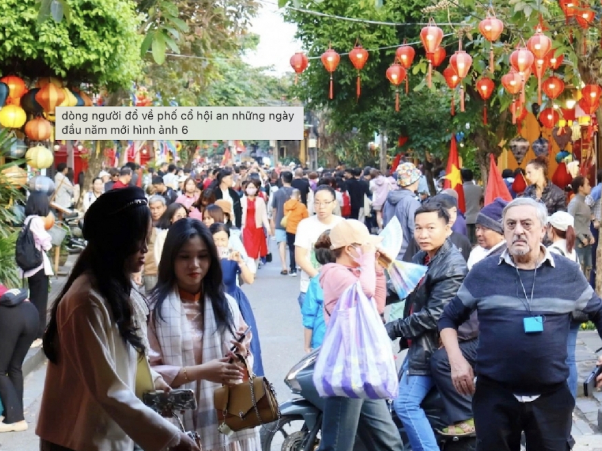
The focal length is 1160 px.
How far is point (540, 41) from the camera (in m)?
11.836
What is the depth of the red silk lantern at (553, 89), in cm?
1438.3
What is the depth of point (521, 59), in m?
12.055
